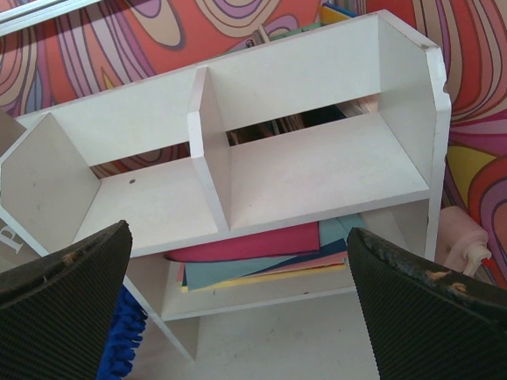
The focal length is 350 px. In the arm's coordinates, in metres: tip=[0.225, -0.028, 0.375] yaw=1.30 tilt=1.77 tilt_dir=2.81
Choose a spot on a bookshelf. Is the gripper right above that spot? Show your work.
Bookshelf: at (372, 165)
Where the gripper would land: (295, 369)
Offset right in the image: about 0.101 m
Offset up in the image: about 0.181 m
Image right, in the arm's axes = (cos(yaw), sin(yaw)) = (cos(1.30), sin(1.30)) = (0.267, 0.964)
Image up, in the arm's axes = (-sin(yaw), cos(yaw)) = (-0.964, 0.267)
Move = offset right * image right + offset up * image up = 0.101 * (0.267, 0.964) + 0.181 * (-0.964, 0.267) = (-0.148, 0.146) m
Goal = tip + move = (0.225, -0.028) + (-0.148, 0.146) = (0.077, 0.118) m
Distance to move = sqrt((-0.148)^2 + 0.146^2) = 0.208 m
Lined up (within 0.02 m)? 0.208 >= 0.02, so no
